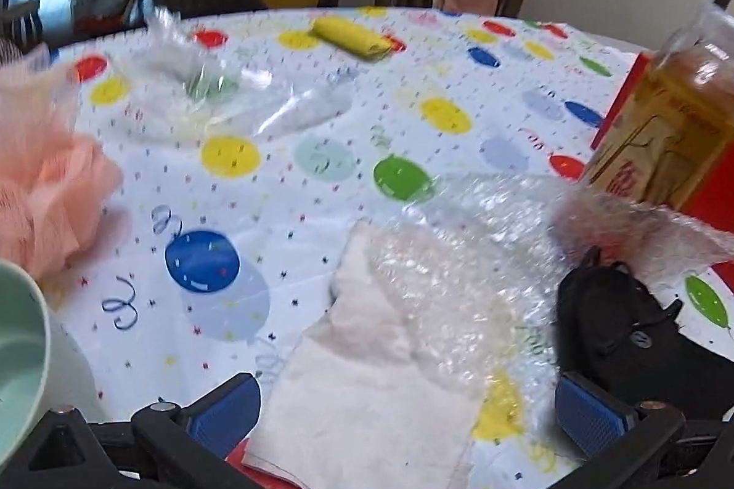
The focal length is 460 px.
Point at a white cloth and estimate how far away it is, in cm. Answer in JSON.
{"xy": [356, 425], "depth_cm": 19.0}
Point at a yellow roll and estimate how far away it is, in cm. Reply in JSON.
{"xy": [359, 41], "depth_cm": 39.7}
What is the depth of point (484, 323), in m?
0.237
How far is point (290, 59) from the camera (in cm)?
37.9
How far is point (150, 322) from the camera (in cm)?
19.7
